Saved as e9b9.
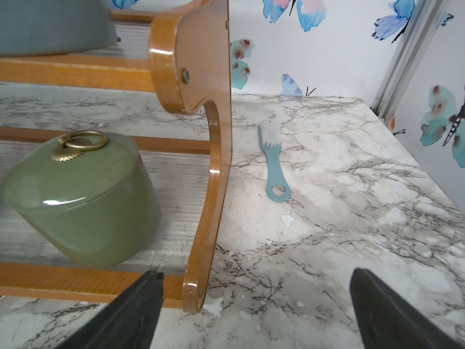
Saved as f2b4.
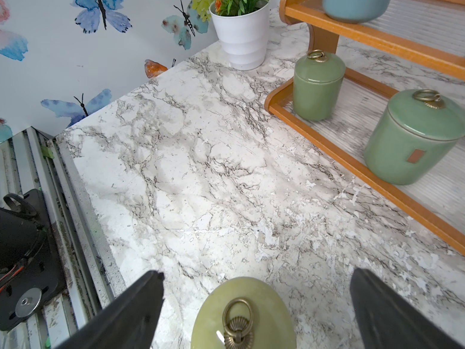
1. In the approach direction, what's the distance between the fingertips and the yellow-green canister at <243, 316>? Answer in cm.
2.4 cm
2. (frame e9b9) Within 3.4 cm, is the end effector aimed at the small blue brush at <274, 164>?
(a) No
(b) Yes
a
